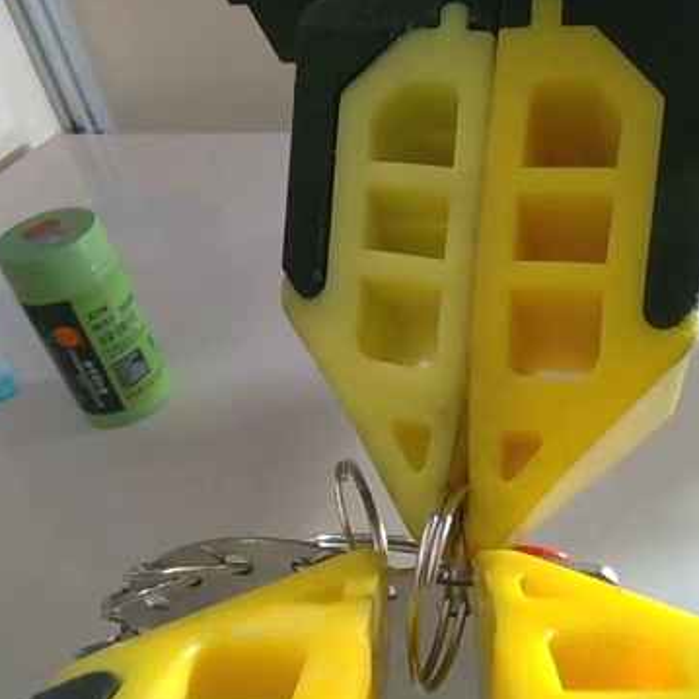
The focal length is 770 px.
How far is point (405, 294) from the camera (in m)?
0.09
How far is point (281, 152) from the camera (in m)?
0.65
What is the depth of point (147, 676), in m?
0.07
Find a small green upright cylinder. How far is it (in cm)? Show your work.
Pixel: (84, 316)
Endpoints: (34, 216), (143, 416)
Apparent size = sqrt((143 - 34)^2 + (416 - 216)^2) = 228 px
Real size ≈ 11.4 cm
Depth = focal length * real size / apparent size = 770 * 11.4 / 228 = 38.5 cm
